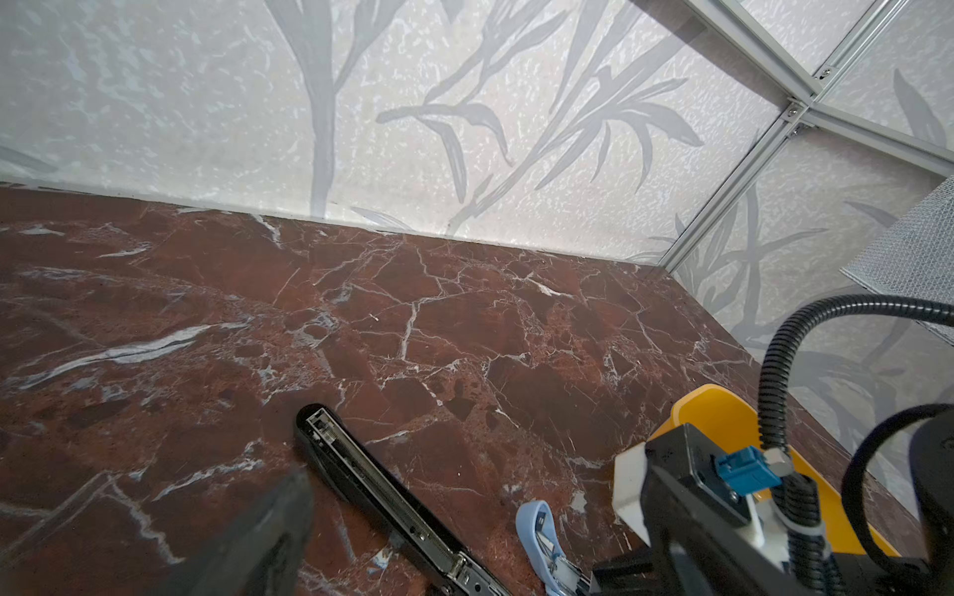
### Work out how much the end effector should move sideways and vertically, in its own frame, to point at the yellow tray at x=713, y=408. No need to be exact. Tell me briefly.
Move the gripper 11 inches right and 8 inches down.

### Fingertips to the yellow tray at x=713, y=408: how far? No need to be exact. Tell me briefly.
17 inches in a straight line.

